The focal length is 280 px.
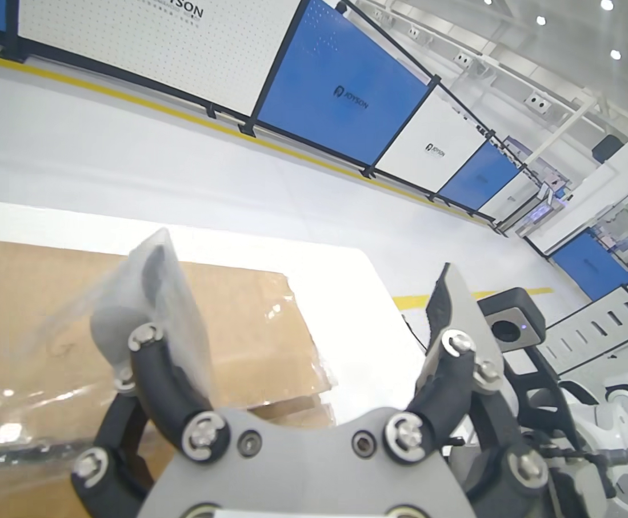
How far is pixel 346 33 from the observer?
73.32 inches

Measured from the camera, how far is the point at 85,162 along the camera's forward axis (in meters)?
1.182

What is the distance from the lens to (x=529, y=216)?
4514mm

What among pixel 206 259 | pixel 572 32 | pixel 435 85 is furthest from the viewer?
pixel 572 32

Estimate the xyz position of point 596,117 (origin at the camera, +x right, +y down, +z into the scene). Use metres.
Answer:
(4.787, -2.394, 4.231)

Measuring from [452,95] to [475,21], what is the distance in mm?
4237

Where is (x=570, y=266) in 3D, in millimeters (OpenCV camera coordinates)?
(4315, 141, 4480)

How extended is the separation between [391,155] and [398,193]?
440mm

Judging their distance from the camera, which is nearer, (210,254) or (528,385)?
(528,385)

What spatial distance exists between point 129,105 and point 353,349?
2032 mm

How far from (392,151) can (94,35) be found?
255.4 centimetres

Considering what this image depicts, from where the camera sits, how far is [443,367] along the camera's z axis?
3.10 inches

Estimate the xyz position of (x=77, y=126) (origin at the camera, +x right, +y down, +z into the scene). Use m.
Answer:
(-1.217, -0.680, 1.286)

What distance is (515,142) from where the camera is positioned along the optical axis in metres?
4.795

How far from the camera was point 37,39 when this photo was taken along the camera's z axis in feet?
4.363

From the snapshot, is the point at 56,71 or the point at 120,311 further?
the point at 56,71

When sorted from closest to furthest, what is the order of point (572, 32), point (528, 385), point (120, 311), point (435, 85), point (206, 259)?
1. point (120, 311)
2. point (528, 385)
3. point (206, 259)
4. point (435, 85)
5. point (572, 32)

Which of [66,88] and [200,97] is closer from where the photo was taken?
[66,88]

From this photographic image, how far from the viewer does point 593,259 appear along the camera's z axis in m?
4.226

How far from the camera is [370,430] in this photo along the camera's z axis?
0.062m

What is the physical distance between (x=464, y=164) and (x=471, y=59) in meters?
3.125

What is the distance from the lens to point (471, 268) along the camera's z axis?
2.797 metres

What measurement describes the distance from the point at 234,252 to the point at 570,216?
19.083 ft
